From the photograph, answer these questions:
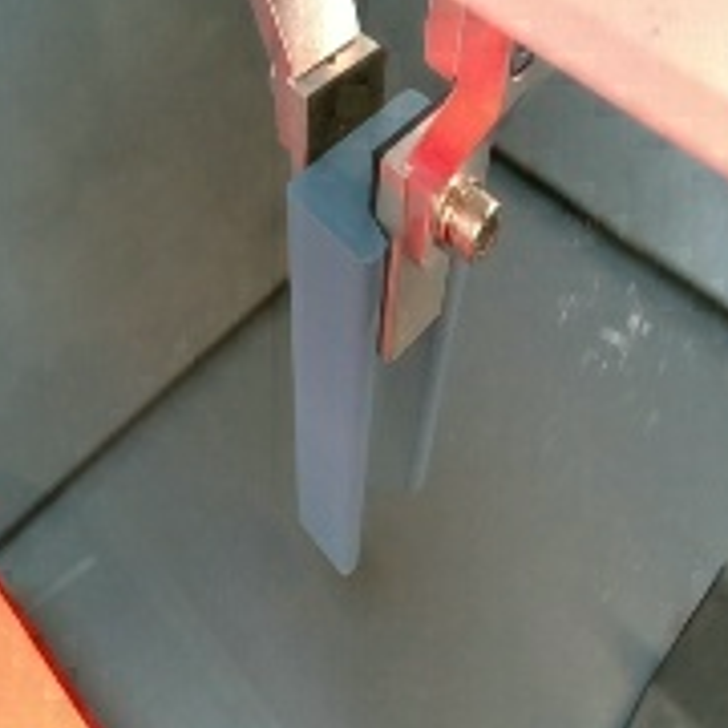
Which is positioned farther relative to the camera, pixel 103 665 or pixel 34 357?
pixel 34 357

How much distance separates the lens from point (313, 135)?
0.139 m

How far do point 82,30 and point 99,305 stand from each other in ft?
0.281

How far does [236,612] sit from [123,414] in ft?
0.278

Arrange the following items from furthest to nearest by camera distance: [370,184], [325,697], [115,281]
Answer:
[115,281] > [325,697] > [370,184]

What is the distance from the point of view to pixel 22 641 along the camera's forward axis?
0.593 ft

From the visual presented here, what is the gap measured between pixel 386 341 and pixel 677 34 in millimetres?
84

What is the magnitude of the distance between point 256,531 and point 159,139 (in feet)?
0.449

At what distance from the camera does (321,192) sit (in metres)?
0.135

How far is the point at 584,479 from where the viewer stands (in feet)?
0.898

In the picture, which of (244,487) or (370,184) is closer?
(370,184)

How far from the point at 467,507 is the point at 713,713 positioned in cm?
10.1

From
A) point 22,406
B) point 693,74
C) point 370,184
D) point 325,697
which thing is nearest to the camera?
point 693,74

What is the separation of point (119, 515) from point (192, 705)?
7.1 centimetres

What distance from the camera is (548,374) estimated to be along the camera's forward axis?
11.86 inches

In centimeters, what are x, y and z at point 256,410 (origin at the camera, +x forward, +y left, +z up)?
(28.6, 4.9, -1.6)

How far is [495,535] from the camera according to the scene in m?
0.259

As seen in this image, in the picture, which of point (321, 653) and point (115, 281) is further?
point (115, 281)

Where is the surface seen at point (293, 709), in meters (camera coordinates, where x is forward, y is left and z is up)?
(0.222, 0.025, -0.094)

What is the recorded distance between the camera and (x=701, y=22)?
6.6 centimetres

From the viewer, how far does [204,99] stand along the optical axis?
292 millimetres

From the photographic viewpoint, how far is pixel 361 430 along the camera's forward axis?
0.161 metres

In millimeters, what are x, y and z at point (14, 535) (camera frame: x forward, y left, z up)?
(251, 145, -53)
